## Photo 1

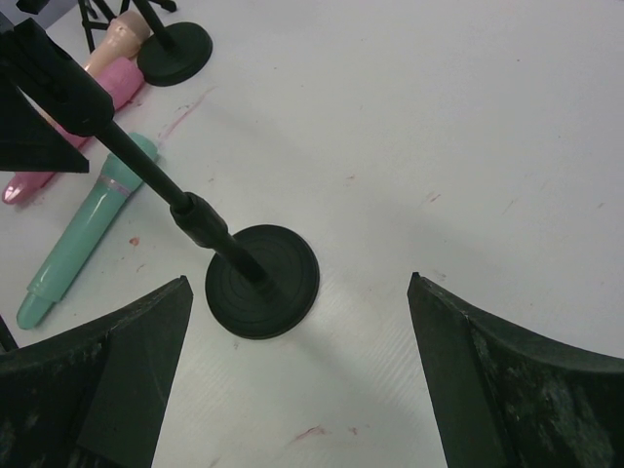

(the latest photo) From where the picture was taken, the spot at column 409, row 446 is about 28 centimetres away.
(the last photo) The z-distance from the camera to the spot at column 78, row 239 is 40 centimetres.
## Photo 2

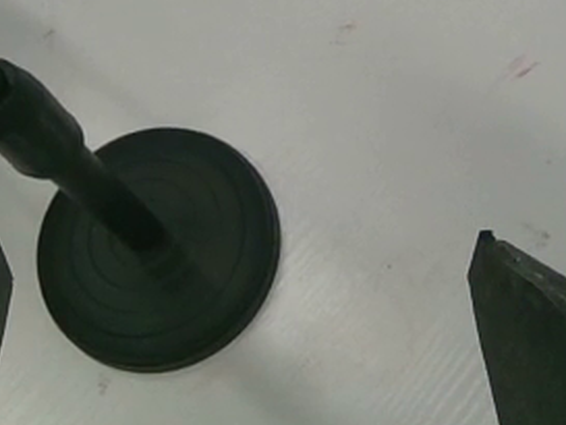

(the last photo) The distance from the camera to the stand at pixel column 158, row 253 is 35 centimetres.
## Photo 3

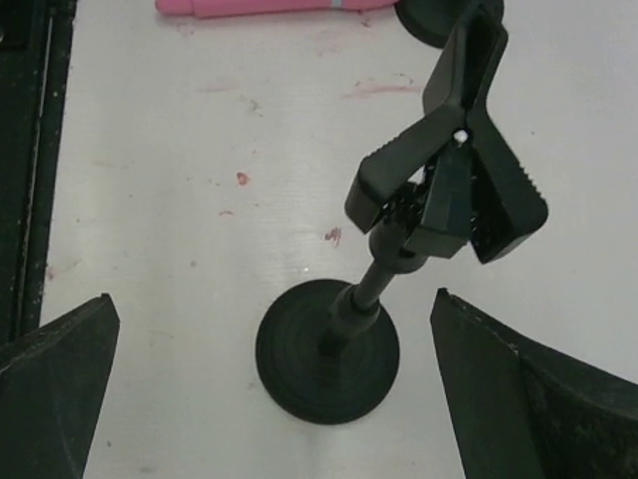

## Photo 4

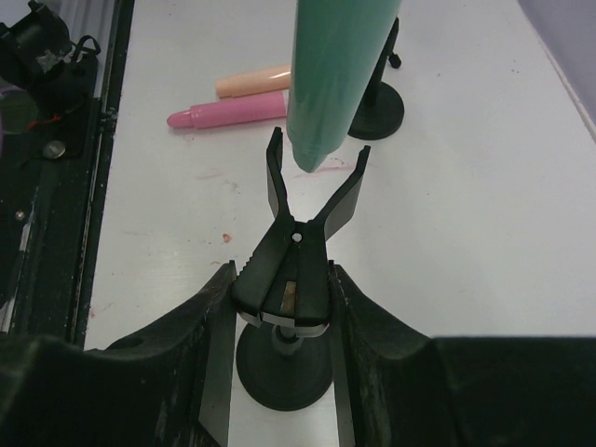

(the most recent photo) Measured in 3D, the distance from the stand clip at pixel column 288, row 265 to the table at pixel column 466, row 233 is 40 centimetres.
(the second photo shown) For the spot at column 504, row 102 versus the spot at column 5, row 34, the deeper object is the spot at column 5, row 34.
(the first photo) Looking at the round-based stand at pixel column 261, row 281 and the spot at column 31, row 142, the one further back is the round-based stand at pixel column 261, row 281.
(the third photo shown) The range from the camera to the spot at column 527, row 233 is 15 centimetres.
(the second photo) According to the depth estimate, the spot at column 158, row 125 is 39 centimetres from the camera.
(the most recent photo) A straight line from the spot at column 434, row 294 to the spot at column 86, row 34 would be 67 centimetres long.
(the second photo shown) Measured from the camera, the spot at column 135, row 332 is 34 centimetres away.
